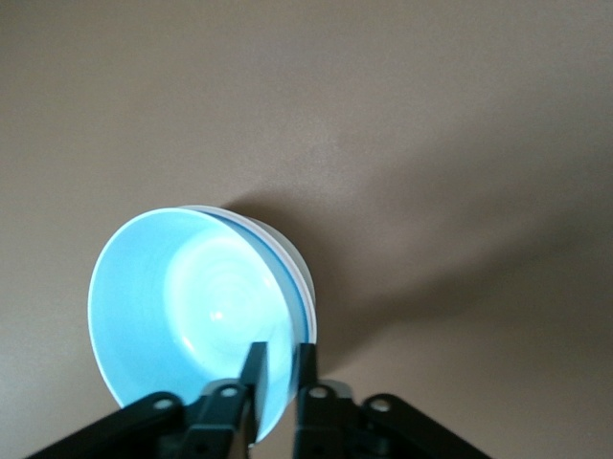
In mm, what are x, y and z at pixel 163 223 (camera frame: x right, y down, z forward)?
(-72, -4, 182)

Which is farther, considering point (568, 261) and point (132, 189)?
point (132, 189)

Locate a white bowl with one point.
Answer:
(291,257)

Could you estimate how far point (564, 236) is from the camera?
183 millimetres

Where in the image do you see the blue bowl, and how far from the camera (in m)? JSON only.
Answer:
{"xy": [191, 305], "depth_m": 0.219}

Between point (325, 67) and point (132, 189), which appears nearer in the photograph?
point (325, 67)

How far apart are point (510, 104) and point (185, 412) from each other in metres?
0.195

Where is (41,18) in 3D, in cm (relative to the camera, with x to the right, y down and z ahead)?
(-17.8, -14.2, 24.6)

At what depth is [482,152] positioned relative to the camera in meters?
0.188

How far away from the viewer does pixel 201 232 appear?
0.209 metres

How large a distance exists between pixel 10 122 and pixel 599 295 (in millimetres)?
384

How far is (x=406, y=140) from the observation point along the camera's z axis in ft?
0.647

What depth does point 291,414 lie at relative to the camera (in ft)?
0.762

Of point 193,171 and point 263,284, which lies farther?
point 193,171

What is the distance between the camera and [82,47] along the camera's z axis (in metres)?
0.240

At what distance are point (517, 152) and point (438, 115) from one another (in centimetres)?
4.3

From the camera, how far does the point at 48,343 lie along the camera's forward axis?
0.920ft

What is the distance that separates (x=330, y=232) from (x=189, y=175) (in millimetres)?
97

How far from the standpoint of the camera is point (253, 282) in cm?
20.9
